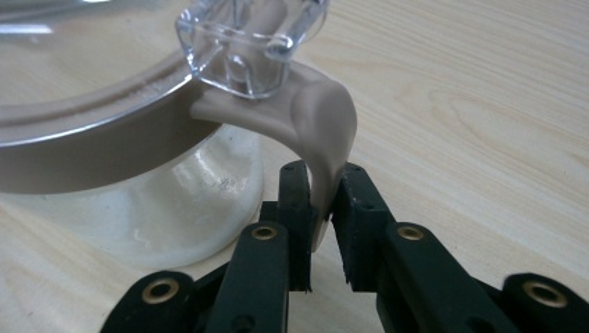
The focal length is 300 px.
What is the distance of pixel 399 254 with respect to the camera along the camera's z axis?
0.204 ft

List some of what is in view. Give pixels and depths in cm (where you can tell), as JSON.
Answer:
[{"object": "clear lid latch", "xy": [243, 42]}, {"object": "tan strap", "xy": [322, 146], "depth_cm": 7.4}]

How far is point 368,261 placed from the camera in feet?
0.246

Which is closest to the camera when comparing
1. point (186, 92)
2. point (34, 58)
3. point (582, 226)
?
point (186, 92)

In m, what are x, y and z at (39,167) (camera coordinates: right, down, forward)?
(-0.055, 0.000, 0.064)

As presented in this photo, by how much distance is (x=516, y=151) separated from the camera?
165mm

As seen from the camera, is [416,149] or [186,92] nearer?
[186,92]

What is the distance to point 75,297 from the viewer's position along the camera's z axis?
11.7 centimetres

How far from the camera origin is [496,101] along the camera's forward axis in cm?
18.3

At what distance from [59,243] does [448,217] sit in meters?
0.173

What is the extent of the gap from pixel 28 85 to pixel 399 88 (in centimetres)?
21.3

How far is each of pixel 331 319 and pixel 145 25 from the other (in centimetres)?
20.6

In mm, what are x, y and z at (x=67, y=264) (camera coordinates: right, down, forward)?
(-93, 40, 122)

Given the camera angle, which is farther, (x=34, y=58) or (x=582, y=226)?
(x=34, y=58)

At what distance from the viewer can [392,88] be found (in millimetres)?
183

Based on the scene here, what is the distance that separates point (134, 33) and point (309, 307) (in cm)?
19.3

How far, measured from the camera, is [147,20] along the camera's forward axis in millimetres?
200

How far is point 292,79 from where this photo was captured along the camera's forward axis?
0.241 ft
